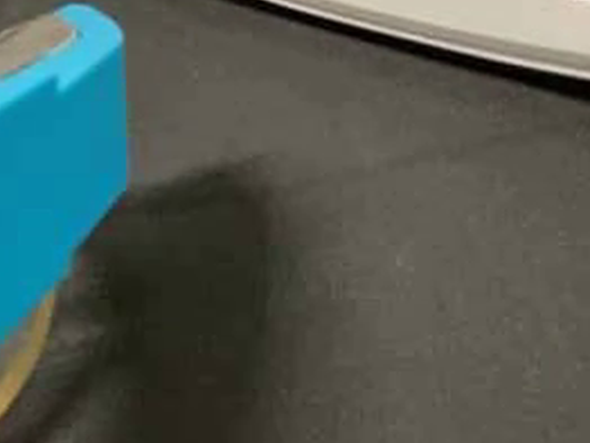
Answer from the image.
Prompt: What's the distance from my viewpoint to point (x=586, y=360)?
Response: 6.3 inches

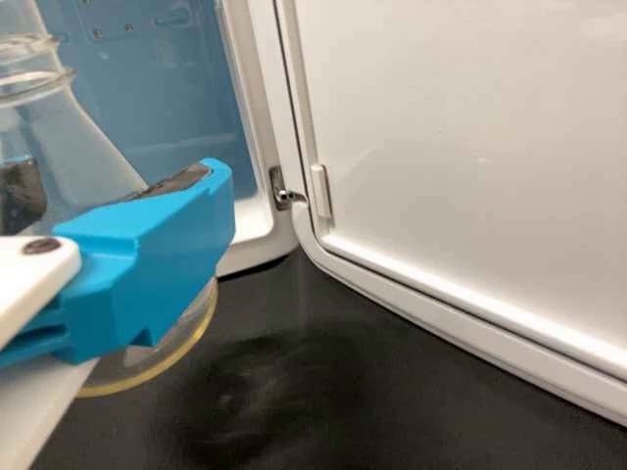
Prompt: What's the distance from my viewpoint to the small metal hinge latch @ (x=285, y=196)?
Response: 11.9 inches

